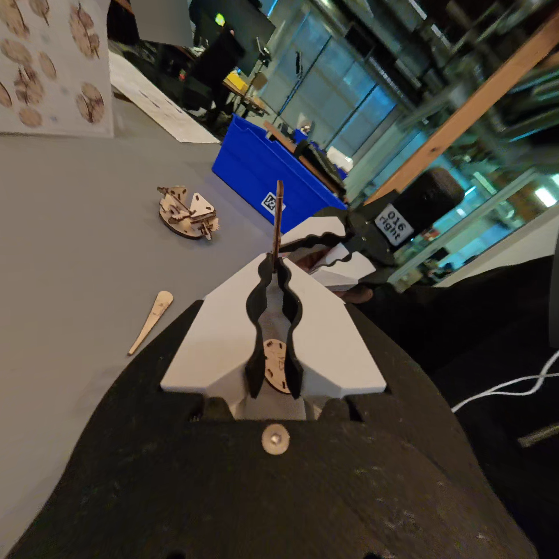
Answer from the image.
- what depth is the grey table near [90, 242] at
(in cm) Format: JSON
- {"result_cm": 18.0}
- what depth is the partly built wooden model near [187, 211] at
(in cm) Format: JSON
- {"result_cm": 23.9}
- what depth is the thin wooden sheet near [277, 217] at
(in cm) Format: JSON
- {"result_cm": 13.4}
- what depth is the tapered wooden stick near [151, 320] at
(in cm) Format: JSON
- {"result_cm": 16.5}
- what depth is the round wooden disc near [275, 366] at
(in cm) Format: JSON
- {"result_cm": 21.4}
- what depth is the blue bin near [257, 169] at
(in cm) Format: JSON
- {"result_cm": 42.4}
- How far off is the spot at [250, 272] from whoever took this picture? (in cm) Format: JSON
- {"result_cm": 11.3}
- How far away from the viewer does the spot at [500, 296] sit? (in cm) Format: JSON
- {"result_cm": 28.7}
